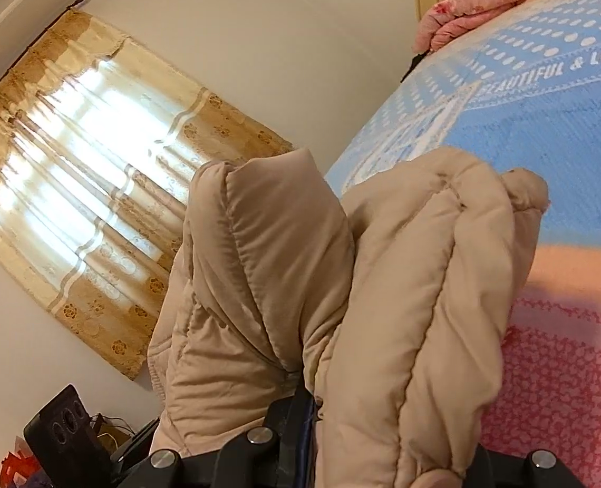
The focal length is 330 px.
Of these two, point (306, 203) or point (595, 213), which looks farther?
point (595, 213)

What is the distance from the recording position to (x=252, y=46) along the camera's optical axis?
5.698 feet

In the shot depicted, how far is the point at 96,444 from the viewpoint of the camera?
0.210 m

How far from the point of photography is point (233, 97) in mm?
1699

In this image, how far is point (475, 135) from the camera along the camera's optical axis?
368mm

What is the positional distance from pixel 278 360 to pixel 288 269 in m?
0.032

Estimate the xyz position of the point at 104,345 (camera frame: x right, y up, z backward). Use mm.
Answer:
(-1048, -478, -1414)

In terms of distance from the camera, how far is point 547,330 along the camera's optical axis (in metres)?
0.144

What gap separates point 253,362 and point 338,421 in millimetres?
48

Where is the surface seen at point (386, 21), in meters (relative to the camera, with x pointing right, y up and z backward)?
(0.455, 1.411, -1.624)

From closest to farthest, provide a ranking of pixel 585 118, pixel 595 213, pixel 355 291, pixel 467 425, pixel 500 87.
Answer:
pixel 467 425
pixel 355 291
pixel 595 213
pixel 585 118
pixel 500 87

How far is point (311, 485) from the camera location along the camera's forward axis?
2.69 inches

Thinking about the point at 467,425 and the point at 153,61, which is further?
the point at 153,61

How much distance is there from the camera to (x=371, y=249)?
0.103 meters

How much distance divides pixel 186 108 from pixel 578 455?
73.70 inches

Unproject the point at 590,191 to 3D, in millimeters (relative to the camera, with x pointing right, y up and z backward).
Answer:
(212, 51, -168)

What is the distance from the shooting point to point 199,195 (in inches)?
4.22

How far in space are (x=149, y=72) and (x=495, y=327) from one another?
1.983m

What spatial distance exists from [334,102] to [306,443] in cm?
205.5

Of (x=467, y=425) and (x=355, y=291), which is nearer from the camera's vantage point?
(x=467, y=425)

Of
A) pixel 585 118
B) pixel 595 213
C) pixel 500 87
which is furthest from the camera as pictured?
pixel 500 87

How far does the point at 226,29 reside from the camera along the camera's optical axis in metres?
1.687

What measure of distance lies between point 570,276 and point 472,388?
6.36 inches
